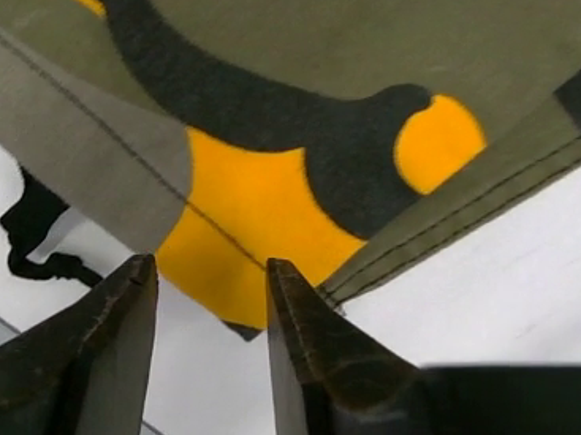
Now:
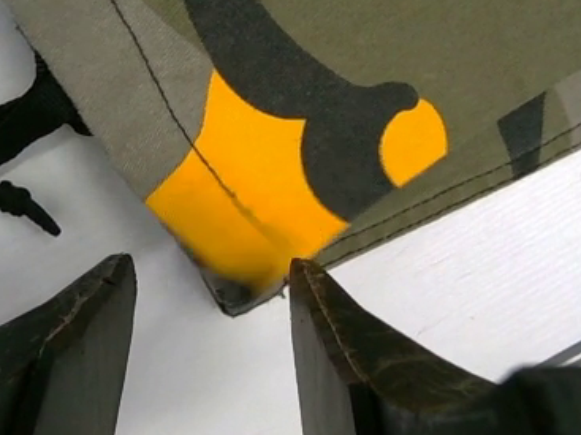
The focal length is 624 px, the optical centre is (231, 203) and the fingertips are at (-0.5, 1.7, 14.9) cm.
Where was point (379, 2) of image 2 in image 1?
[348, 9]
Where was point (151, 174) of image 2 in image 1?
[150, 239]
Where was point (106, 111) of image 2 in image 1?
[91, 195]
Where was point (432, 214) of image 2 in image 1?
[493, 210]
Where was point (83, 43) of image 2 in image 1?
[54, 143]
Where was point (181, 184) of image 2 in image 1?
[181, 241]
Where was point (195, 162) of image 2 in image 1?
[192, 217]
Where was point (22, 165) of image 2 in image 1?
[67, 237]
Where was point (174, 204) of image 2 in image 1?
[178, 261]
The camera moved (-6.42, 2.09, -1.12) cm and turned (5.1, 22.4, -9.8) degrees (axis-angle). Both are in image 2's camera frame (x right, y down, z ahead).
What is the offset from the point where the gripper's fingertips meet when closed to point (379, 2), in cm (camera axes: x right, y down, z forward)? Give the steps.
Same point in image 1: (348, 9)
Lens distortion: small
Without the rotation = (348, 9) rotated by (-5.1, -22.4, 9.8) degrees = (128, 71)
Shift in x = 128 - 379 = -251 px
Pixels from centre = 128 - 231 = -103 px
Depth = (focal length * move right - pixels from centre * move ahead) / shift = (624 * (-6.42) - (-103) * (-1.12)) / (-251) = (-4006.08 - 115.36) / (-251) = -4121.44 / (-251) = 16.4 cm
Right of the camera = (x - centre x) * depth / focal length = (379 - 231) * 16.4 / 624 = 3.9 cm
Down from the camera = (y - centre y) * depth / focal length = (2 - 203) * 16.4 / 624 = -5.3 cm
From the fingertips = (right, down, depth) - fingertips = (3.9, -5.3, 16.4) - (-0.5, 1.7, 14.9) = (4.4, -7.0, 1.5) cm
Between the fingers? no
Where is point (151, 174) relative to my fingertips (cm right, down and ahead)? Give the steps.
Same point in image 1: (150, 239)
Lens distortion: small
Without the rotation = (150, 239) rotated by (-5.1, -22.4, 9.8) degrees = (-139, 265)
Shift in x = -139 - 151 = -290 px
Pixels from centre = -139 - 231 = -370 px
Depth = (focal length * move right - pixels from centre * move ahead) / shift = (624 * (-6.42) - (-370) * (-1.12)) / (-290) = (-4006.08 - 414.4) / (-290) = -4420.48 / (-290) = 15.2 cm
Right of the camera = (x - centre x) * depth / focal length = (151 - 231) * 15.2 / 624 = -1.9 cm
Down from the camera = (y - centre y) * depth / focal length = (174 - 203) * 15.2 / 624 = -0.7 cm
From the fingertips = (right, down, depth) - fingertips = (-1.9, -0.7, 15.2) - (-0.5, 1.7, 14.9) = (-1.4, -2.4, 0.3) cm
Between the fingers? no
